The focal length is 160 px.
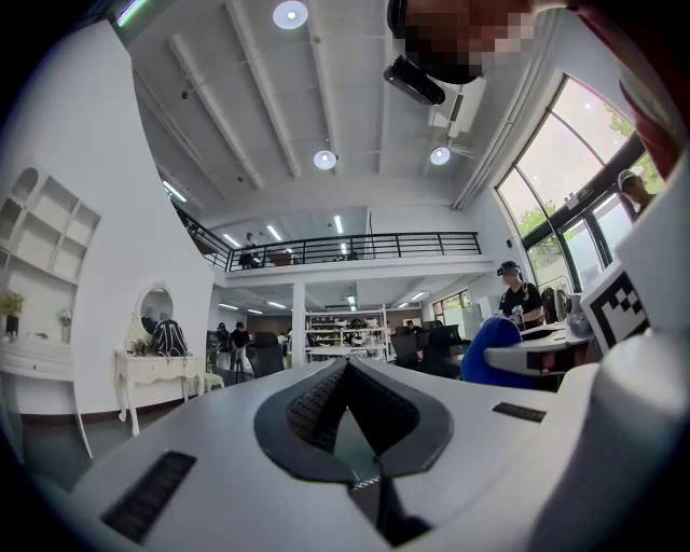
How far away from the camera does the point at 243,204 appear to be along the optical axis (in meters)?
3.270

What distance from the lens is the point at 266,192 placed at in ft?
10.773

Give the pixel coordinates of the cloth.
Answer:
(474,361)
